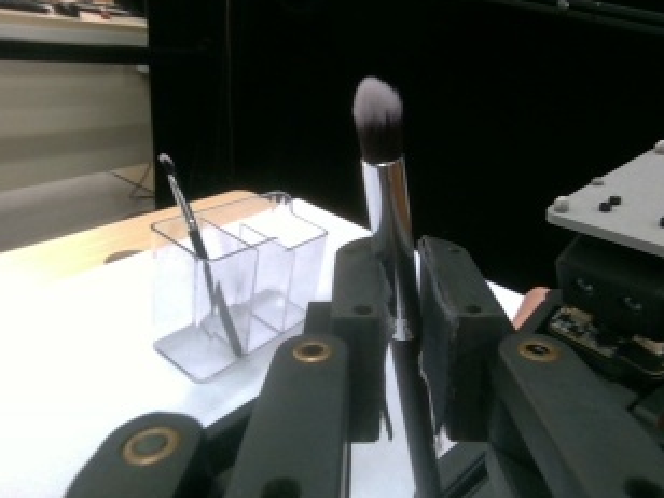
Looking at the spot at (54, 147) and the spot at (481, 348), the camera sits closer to the spot at (481, 348).
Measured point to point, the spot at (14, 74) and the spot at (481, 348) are one hundred fifty-nine centimetres apart.
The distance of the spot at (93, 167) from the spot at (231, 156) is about fifty centimetres.
